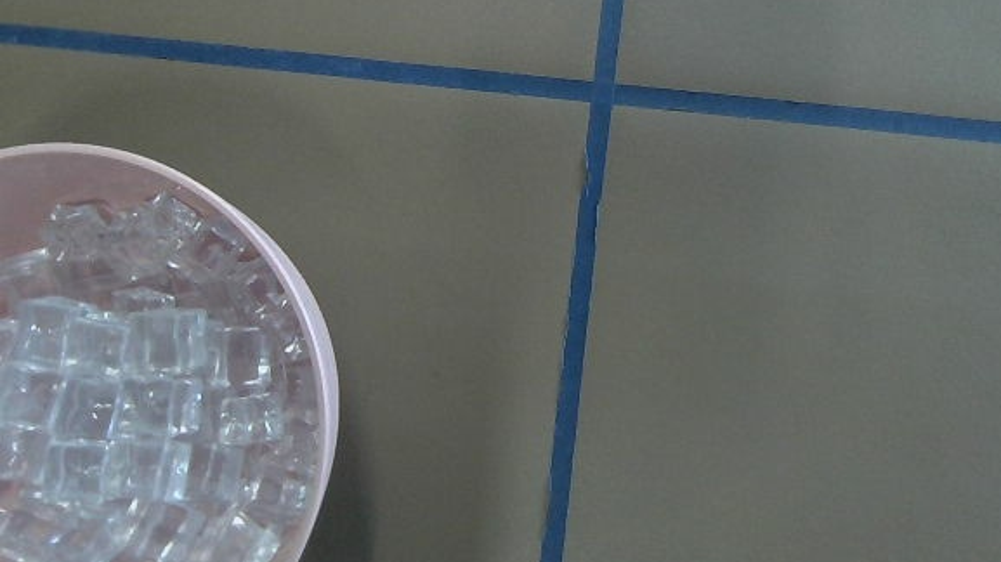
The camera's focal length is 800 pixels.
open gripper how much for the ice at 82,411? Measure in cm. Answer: Approximately 2.2 cm
